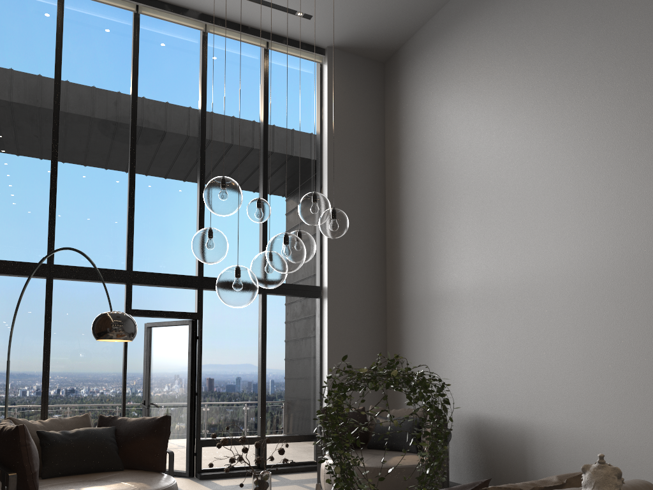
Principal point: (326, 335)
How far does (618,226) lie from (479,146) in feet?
7.11

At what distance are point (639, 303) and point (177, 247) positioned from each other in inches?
204

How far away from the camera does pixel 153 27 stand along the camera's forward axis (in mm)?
7156

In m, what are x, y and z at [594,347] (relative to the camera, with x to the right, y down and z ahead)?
(2.38, 0.10, 4.96)

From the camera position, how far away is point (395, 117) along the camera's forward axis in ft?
26.4

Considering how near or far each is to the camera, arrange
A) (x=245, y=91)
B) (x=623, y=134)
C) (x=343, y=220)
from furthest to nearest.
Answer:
(x=245, y=91) > (x=623, y=134) > (x=343, y=220)

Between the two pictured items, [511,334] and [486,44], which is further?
[486,44]

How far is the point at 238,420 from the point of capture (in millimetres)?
7277

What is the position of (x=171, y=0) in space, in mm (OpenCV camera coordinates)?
(-1948, -4208, 7002)

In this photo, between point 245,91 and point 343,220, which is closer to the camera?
point 343,220

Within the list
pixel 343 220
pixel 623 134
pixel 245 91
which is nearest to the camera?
pixel 343 220

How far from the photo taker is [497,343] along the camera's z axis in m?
6.05

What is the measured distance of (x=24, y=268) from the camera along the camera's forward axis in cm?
621

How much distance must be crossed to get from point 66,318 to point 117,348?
25.8 inches

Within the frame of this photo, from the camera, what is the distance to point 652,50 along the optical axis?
15.0 feet

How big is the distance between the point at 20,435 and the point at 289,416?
13.2 feet

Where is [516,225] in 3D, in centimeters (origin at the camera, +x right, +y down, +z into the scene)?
(200, -116, 585)

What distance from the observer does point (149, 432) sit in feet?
16.3

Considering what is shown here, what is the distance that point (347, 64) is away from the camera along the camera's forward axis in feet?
26.6

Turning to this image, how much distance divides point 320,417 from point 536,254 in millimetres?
4932

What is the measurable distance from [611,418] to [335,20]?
6.00 metres

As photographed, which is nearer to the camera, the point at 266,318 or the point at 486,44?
the point at 486,44

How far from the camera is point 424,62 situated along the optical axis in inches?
294
